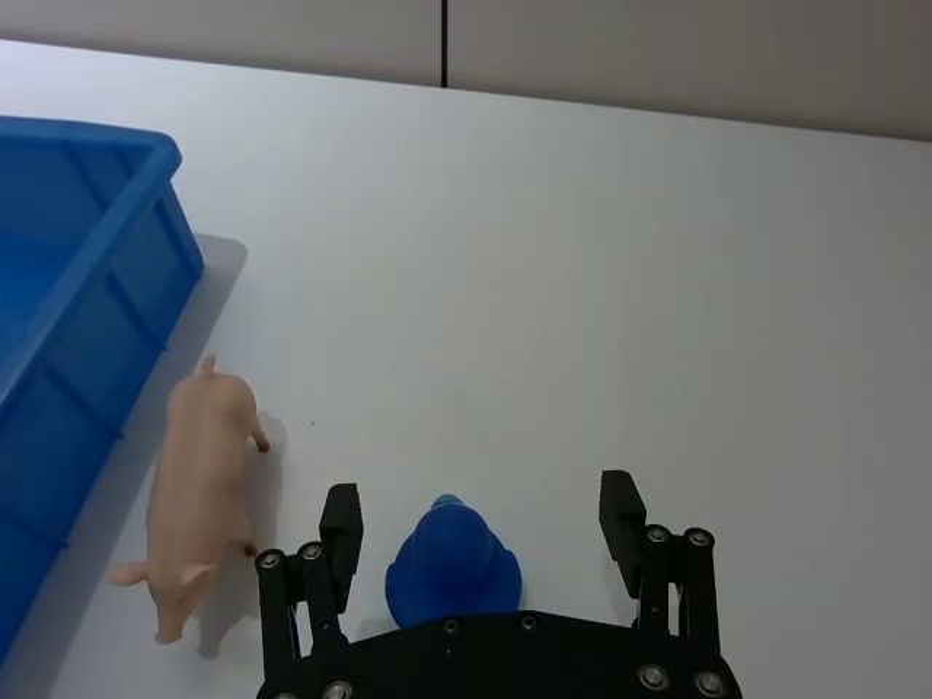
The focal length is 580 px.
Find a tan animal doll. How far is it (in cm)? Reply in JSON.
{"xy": [200, 490], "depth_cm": 18.8}
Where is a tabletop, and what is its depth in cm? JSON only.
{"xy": [656, 264], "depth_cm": 32.4}
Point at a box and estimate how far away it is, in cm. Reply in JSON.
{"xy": [89, 290], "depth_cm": 21.3}
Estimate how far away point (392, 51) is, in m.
0.42
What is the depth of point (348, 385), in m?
0.27
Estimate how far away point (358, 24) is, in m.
0.41
